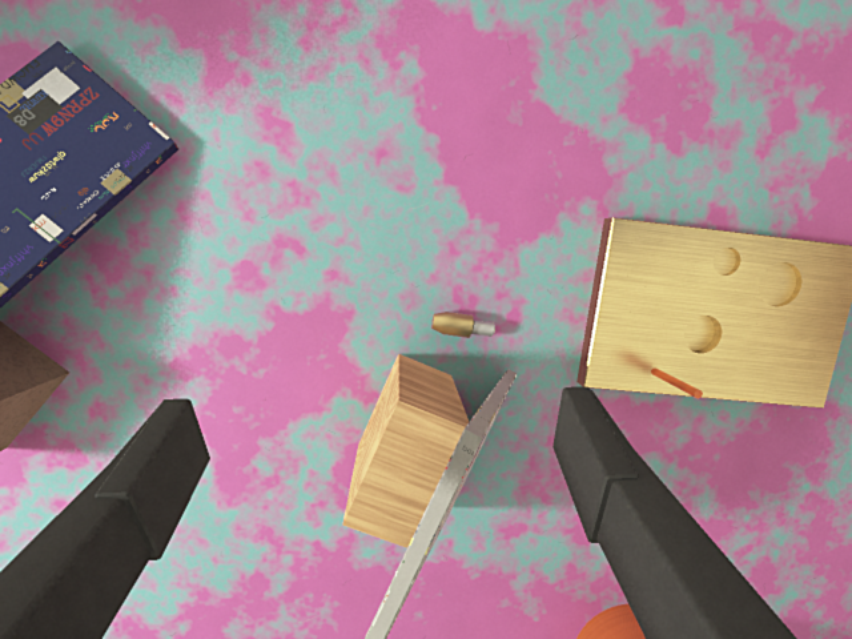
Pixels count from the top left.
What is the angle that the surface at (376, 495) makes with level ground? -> 0°
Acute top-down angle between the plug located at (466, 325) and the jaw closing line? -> 10°
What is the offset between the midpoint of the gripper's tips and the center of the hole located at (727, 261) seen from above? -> 19.7 centimeters
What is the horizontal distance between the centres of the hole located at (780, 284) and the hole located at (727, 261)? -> 3.7 centimeters
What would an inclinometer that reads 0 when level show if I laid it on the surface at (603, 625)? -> 86°
